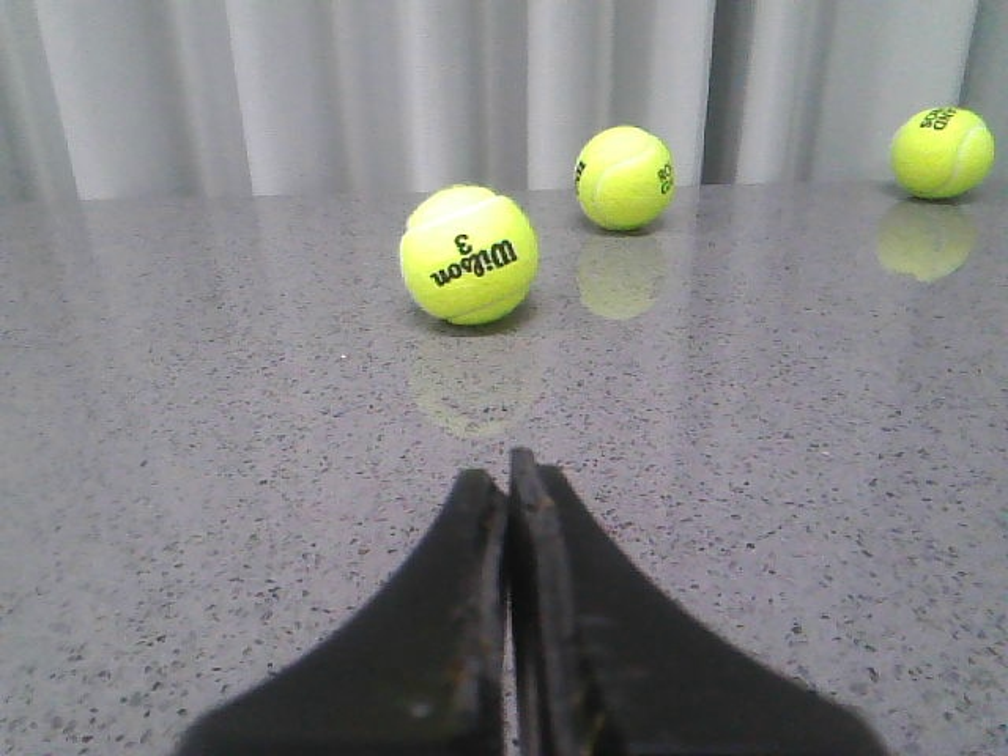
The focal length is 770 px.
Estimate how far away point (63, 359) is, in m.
0.375
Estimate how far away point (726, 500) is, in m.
0.256
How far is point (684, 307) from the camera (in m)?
0.410
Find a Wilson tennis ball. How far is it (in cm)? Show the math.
Pixel: (468, 255)
Edges: (468, 186), (468, 325)
Span in the image = 325 - 186 = 139 px
Physical span ≈ 6.8 cm
Depth = focal length × physical span / span in the image = 770 × 6.8 / 139 = 37.7 cm
